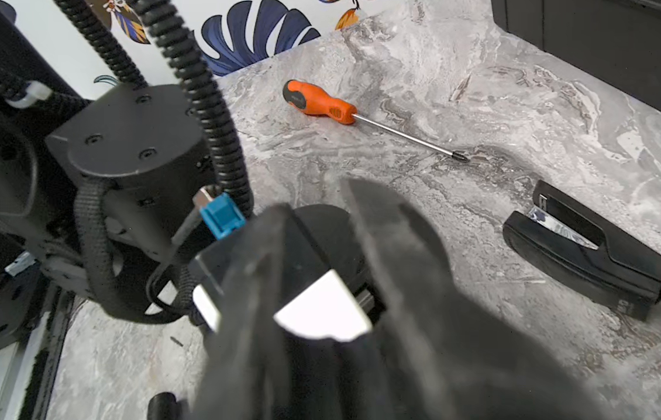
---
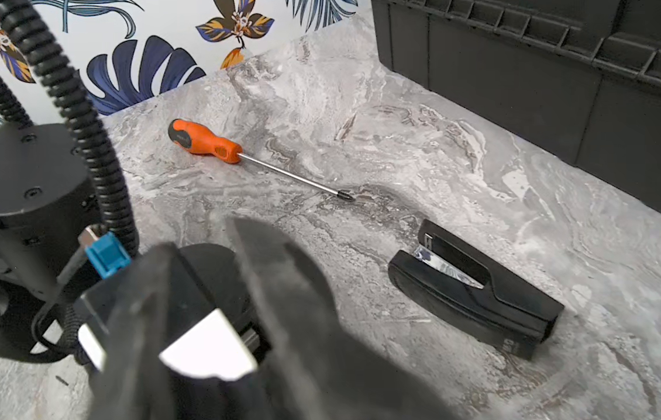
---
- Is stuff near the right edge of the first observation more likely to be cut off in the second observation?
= no
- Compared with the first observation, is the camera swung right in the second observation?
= yes
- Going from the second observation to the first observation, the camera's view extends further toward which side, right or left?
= left
